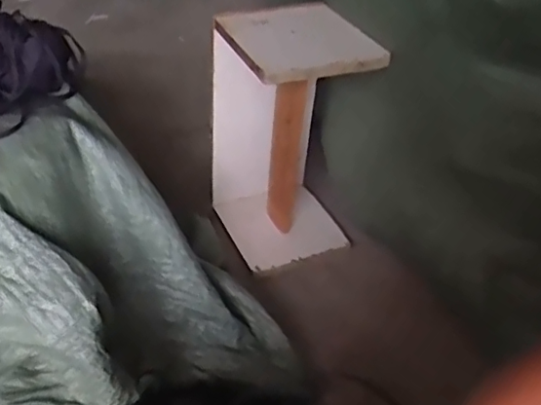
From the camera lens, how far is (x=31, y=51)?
2.343ft

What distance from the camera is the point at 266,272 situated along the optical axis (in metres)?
1.010

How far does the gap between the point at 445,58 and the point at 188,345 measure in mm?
552

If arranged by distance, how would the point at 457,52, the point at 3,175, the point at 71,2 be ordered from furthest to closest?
the point at 71,2
the point at 457,52
the point at 3,175

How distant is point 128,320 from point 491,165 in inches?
22.94

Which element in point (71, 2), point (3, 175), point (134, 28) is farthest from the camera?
point (71, 2)

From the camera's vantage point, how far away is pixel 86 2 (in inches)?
79.49

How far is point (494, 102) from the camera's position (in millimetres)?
721

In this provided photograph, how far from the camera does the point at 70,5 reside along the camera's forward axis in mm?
2049

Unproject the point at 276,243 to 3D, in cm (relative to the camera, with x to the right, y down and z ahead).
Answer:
(1.2, 8.3, 111.3)

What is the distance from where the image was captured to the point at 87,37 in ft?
6.310

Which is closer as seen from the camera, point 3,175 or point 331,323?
point 3,175

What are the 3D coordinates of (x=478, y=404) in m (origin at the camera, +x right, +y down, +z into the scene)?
(0.335, 0.327, 0.899)

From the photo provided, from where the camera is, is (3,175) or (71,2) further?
(71,2)

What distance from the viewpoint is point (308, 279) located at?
1.018 metres

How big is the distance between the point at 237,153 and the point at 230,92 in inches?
5.31

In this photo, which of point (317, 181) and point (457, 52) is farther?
point (317, 181)

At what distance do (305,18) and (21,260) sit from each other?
53.5 centimetres

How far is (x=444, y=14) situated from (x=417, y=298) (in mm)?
482

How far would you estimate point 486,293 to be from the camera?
85.0 centimetres

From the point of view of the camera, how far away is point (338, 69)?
77.8 cm

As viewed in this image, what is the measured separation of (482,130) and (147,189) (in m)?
0.475

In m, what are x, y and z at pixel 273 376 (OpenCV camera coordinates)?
(0.004, 0.263, 0.837)
